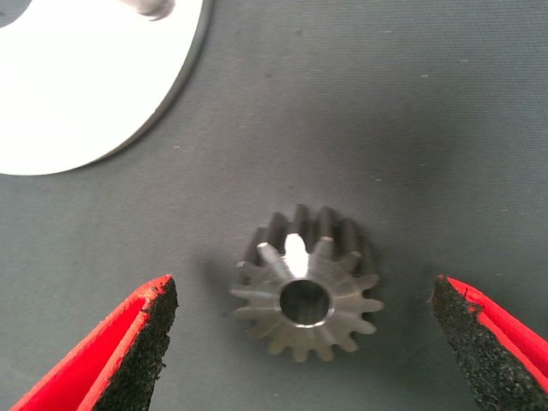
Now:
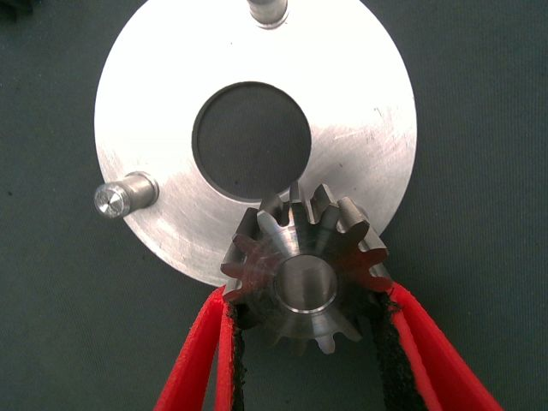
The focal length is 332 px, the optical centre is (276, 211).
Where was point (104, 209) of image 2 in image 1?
out of view
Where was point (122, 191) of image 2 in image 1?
out of view
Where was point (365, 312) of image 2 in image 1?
on the gripper
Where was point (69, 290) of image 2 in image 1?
out of view
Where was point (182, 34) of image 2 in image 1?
out of view
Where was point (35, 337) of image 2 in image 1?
out of view
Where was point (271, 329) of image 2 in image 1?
on the gripper
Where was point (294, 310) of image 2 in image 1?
moved
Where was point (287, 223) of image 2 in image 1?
moved
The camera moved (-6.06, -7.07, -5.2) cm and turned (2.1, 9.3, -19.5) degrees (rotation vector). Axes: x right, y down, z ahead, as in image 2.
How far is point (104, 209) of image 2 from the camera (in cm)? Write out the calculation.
Same point in image 1: out of view, so can't triangulate
Estimated depth ≈ 11.9 cm
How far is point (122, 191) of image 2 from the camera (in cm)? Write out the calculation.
Same point in image 1: out of view, so can't triangulate
Estimated depth ≈ 12.0 cm
